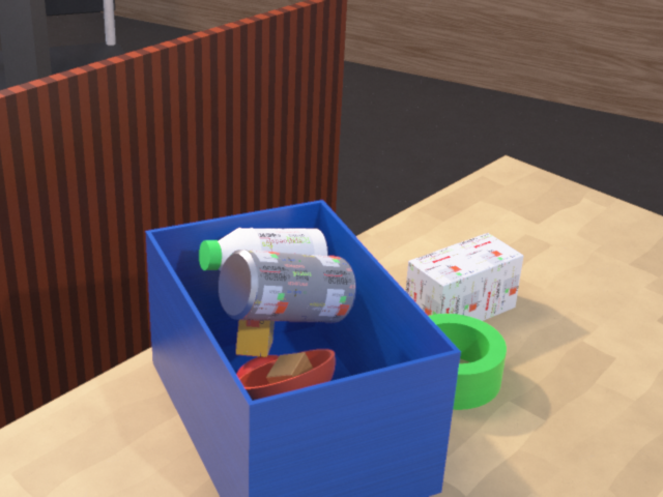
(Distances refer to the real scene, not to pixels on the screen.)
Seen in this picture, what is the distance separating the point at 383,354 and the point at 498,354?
141mm

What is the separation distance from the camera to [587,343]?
124.1cm

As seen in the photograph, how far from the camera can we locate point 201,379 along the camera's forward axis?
0.98 meters

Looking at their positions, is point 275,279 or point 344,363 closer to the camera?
point 275,279

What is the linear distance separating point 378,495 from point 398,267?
44.3 cm

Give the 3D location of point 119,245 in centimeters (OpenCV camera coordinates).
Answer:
(-32.3, -0.4, 160.7)

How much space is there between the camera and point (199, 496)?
39.32 inches

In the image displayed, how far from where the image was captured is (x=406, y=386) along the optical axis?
0.92 meters

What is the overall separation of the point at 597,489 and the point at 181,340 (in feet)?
1.43

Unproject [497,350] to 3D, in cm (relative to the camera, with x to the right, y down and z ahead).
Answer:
(18.1, 11.1, 114.0)

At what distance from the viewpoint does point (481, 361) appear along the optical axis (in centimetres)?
112.1

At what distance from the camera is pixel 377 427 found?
3.056ft

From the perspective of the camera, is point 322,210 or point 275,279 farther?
point 322,210

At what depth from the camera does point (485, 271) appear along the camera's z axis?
1.23m

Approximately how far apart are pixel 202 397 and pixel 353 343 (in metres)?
0.21

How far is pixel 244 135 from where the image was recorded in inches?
68.04

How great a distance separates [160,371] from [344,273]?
0.842ft

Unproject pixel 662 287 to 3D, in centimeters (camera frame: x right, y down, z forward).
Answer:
(43.1, 5.1, 135.6)

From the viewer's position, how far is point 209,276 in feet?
3.75

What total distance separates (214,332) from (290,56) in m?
0.70
